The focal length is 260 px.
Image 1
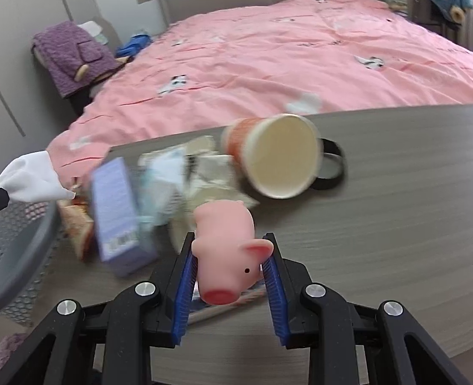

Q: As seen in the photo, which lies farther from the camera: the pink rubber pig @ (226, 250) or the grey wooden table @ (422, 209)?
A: grey wooden table
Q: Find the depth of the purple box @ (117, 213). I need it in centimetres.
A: 23.9
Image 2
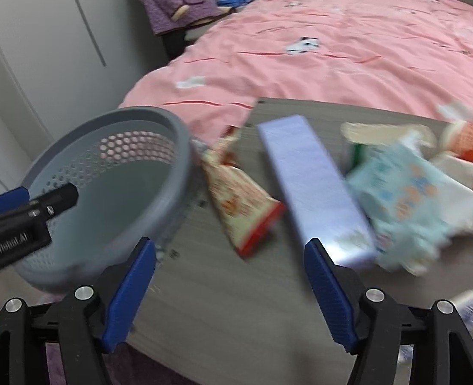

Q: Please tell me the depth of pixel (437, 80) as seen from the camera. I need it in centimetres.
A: 38.6
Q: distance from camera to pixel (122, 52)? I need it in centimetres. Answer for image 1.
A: 159.4
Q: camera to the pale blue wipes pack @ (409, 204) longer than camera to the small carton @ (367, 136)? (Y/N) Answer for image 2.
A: N
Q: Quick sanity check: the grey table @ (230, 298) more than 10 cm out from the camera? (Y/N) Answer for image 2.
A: Y
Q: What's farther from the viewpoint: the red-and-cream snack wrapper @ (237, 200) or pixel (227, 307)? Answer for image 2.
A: red-and-cream snack wrapper @ (237, 200)
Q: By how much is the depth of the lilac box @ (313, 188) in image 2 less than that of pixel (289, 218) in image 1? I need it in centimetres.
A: 5.1
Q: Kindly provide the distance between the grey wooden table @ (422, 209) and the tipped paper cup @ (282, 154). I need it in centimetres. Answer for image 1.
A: 14.5
